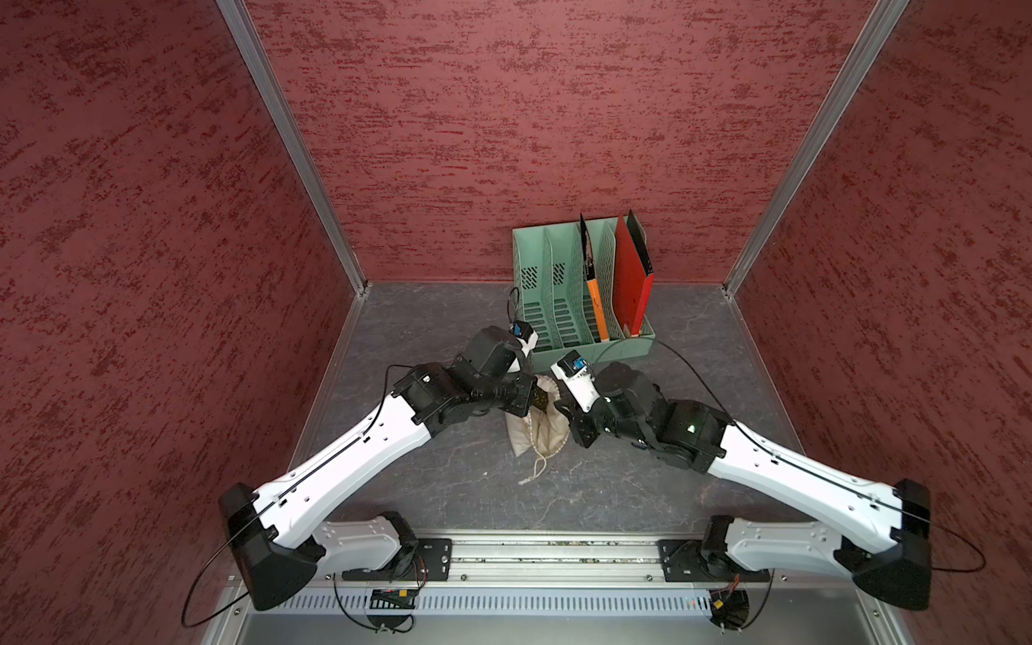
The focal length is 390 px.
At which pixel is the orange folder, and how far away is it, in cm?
(586, 239), 90.7 cm
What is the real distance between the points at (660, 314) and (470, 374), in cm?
80.3
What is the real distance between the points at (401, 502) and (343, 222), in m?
0.76
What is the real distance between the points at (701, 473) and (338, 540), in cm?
48.7
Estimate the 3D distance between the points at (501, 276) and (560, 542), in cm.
77.2
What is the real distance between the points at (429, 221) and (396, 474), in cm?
66.1
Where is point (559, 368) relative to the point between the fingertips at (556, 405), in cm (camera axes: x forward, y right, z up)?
-9.3, -0.1, 7.7
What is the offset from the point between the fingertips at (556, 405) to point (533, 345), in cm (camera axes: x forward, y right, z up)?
-5.4, -4.2, 11.2
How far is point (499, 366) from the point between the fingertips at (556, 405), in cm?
22.2
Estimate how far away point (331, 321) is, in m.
1.11
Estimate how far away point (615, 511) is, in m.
0.82
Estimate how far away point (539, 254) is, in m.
1.05
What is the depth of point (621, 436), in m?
0.57
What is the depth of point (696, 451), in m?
0.48
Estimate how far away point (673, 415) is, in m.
0.53
